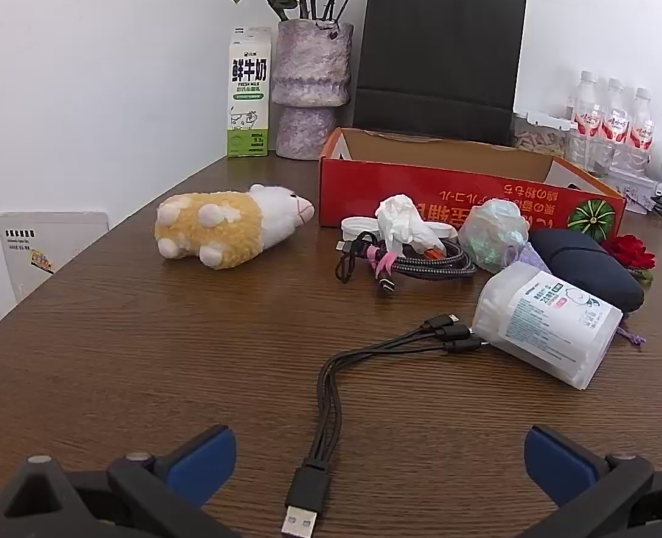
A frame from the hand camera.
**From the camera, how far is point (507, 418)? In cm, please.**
Roughly 22.0 centimetres

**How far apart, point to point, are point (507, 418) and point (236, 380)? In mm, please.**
Roughly 151 millimetres

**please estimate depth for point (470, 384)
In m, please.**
Roughly 0.246 metres

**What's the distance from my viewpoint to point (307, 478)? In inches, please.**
Roughly 6.7 inches

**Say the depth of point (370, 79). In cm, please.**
Roughly 69.0 centimetres

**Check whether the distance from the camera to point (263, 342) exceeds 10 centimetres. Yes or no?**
Yes

